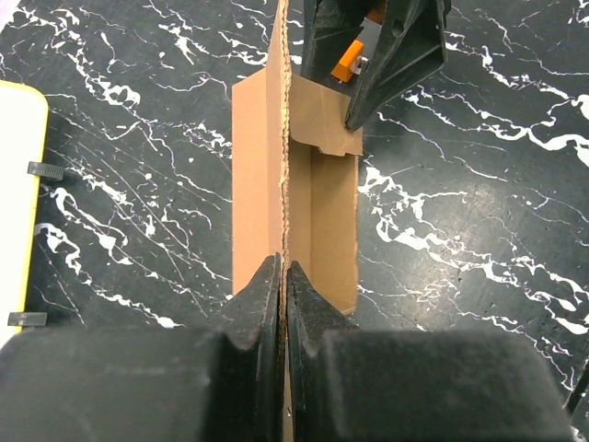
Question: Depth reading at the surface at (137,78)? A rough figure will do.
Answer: 39 cm.

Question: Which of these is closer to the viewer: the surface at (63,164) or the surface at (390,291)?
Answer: The surface at (390,291).

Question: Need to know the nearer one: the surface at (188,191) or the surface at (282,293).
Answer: The surface at (282,293).

